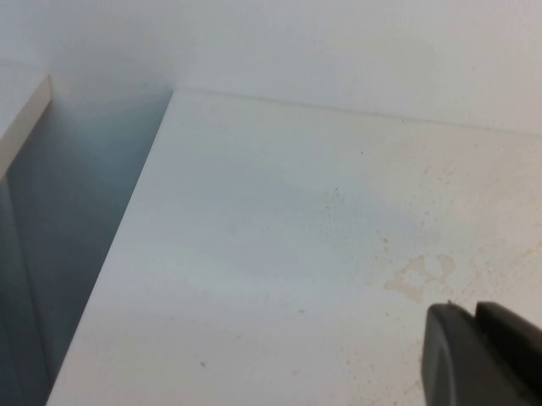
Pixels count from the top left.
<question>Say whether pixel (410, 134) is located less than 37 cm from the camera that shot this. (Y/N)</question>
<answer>N.</answer>
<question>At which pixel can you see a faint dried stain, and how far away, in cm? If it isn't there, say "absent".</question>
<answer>(420, 275), 42.9 cm</answer>
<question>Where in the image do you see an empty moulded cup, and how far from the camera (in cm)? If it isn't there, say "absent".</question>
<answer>absent</answer>
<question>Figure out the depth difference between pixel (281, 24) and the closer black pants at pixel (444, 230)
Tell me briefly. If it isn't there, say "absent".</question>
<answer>absent</answer>
